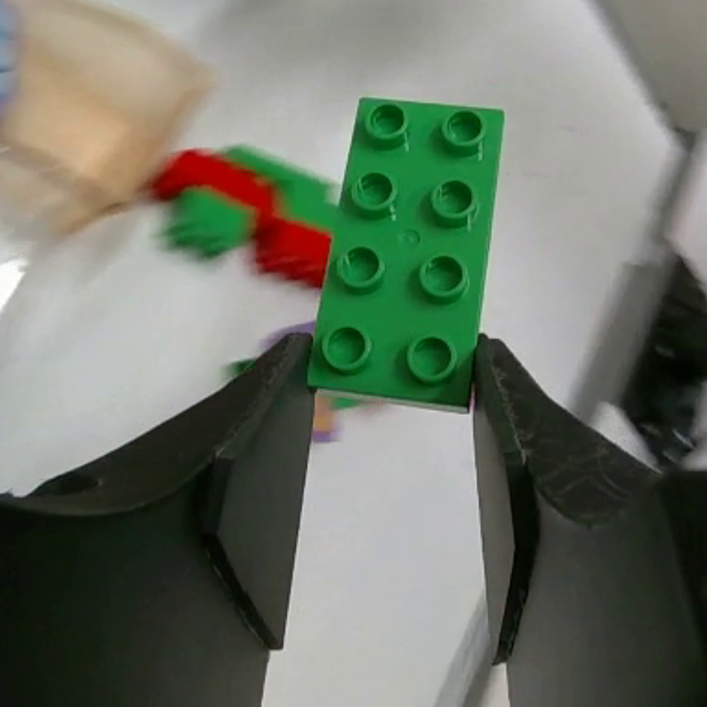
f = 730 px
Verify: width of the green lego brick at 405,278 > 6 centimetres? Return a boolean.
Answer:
False
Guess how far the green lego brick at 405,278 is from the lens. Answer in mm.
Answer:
142 millimetres.
